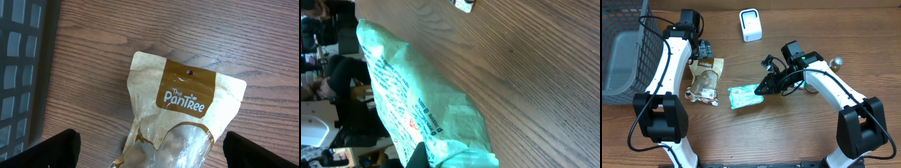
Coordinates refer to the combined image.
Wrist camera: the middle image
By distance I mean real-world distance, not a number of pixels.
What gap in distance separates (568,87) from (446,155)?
15.6cm

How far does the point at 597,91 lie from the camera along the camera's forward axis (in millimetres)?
171

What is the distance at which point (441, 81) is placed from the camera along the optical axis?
0.101 m

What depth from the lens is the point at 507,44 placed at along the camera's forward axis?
0.778 ft

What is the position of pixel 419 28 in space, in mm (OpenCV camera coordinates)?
(-60, -105, 404)

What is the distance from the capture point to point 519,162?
24.7 cm

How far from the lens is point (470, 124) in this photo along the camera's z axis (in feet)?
0.274

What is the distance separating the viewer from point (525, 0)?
0.210m

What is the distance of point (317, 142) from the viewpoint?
0.354 meters

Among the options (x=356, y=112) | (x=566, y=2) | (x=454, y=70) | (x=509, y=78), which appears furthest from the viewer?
(x=356, y=112)

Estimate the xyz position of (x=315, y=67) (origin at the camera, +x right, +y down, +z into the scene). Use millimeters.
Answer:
(-1896, -236, 2923)

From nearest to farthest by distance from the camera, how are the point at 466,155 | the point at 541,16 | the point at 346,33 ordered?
the point at 466,155, the point at 541,16, the point at 346,33

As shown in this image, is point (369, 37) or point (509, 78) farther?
point (509, 78)

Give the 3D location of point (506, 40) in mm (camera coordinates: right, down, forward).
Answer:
(63, -48, 237)

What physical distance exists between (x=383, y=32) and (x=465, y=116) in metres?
0.087

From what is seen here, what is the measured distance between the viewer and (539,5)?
7.83 inches

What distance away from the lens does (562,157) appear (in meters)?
0.204

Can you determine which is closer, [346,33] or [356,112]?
[356,112]

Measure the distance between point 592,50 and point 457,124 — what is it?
145 millimetres

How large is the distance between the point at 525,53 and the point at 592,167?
117mm

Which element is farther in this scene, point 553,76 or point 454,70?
point 454,70

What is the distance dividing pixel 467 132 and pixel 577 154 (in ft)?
0.524

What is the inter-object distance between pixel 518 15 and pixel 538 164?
15.7cm
